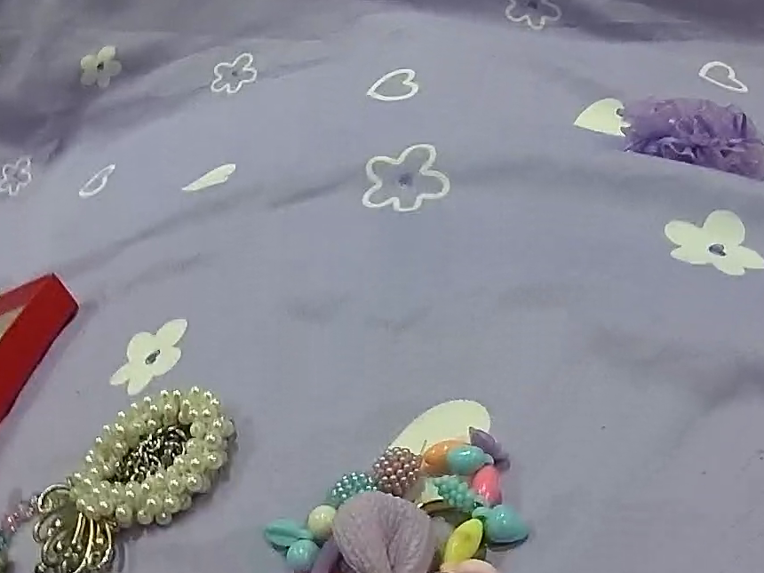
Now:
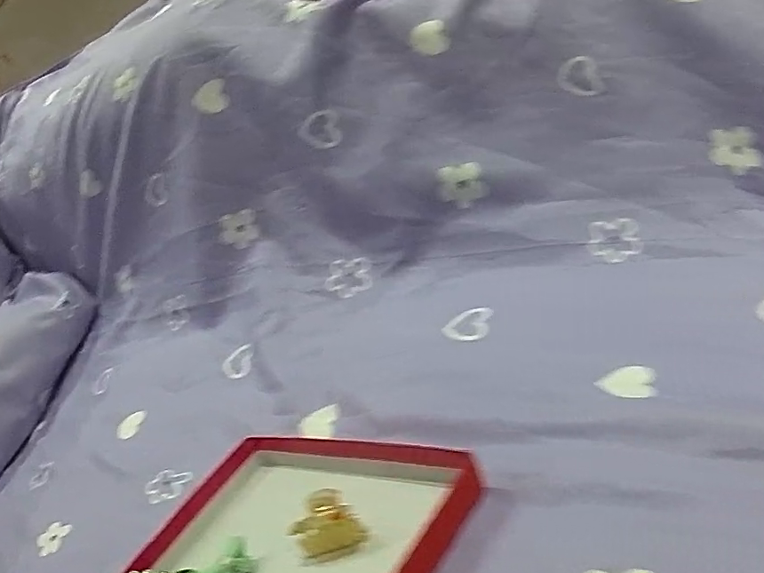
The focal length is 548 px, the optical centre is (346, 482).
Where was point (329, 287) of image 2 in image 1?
[1, 190]
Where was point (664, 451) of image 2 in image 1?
[225, 220]
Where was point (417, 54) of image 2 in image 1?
out of view
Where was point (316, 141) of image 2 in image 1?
out of view
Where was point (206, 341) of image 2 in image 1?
out of view
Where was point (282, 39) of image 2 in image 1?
out of view
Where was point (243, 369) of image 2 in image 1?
out of view
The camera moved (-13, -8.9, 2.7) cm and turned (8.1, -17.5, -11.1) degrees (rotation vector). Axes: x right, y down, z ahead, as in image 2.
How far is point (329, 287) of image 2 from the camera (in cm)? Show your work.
In image 1: (1, 190)
Lens distortion: too large to triangulate
Estimated depth ≈ 50.2 cm
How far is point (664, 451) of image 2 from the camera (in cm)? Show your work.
In image 1: (225, 220)
Lens distortion: too large to triangulate
Estimated depth ≈ 26.5 cm
